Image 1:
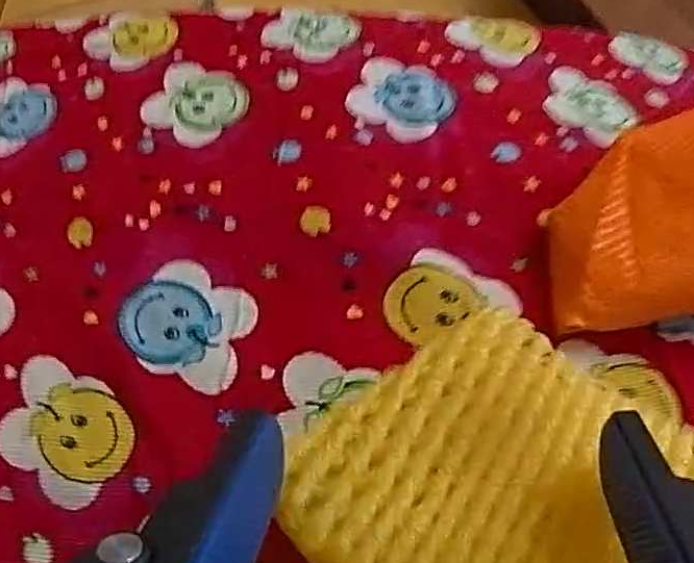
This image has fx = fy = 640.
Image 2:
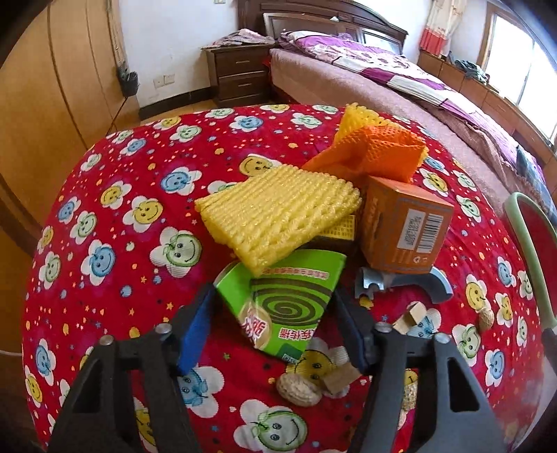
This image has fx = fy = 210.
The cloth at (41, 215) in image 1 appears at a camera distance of 19 centimetres.
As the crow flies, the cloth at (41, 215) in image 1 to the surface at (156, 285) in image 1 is 5 centimetres.
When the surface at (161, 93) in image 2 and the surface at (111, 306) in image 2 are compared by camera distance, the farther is the surface at (161, 93) in image 2.
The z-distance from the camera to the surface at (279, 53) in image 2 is 110 centimetres.
